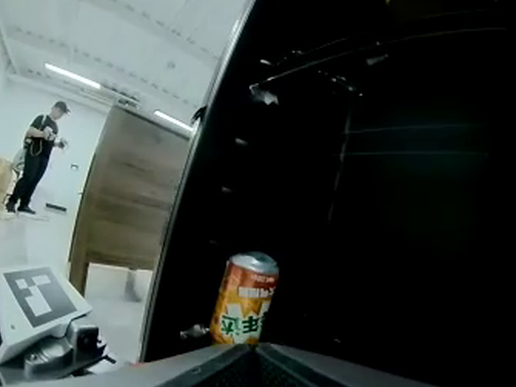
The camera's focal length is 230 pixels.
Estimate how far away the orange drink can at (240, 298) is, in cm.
25.8
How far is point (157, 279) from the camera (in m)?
0.257
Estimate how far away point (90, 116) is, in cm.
393.5
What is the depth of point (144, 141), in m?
0.790
